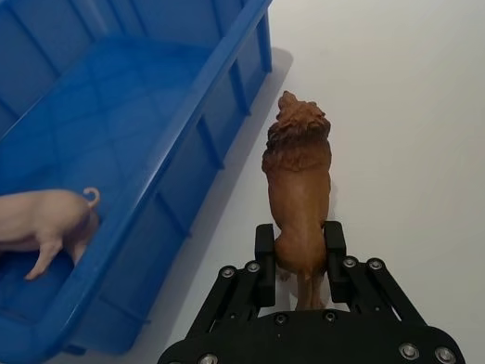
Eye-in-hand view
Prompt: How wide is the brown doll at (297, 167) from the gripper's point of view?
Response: 0.028m

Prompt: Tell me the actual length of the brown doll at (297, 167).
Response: 0.079m

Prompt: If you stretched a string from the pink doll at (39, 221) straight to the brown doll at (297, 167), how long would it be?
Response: 0.132m

